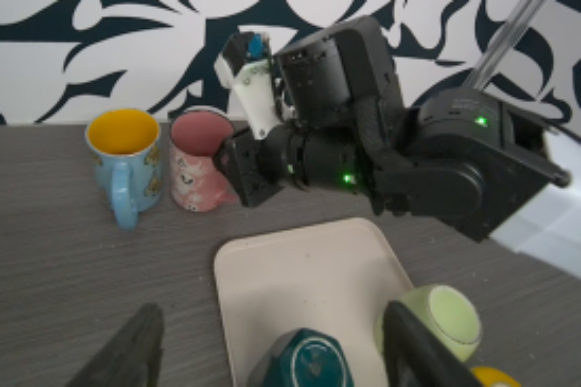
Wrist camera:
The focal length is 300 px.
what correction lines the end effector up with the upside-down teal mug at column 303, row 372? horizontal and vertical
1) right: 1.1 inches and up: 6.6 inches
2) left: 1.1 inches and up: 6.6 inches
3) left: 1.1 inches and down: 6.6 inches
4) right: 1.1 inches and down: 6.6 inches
4
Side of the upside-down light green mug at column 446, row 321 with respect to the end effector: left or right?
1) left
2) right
2
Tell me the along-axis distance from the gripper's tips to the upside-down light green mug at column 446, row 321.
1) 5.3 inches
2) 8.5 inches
1
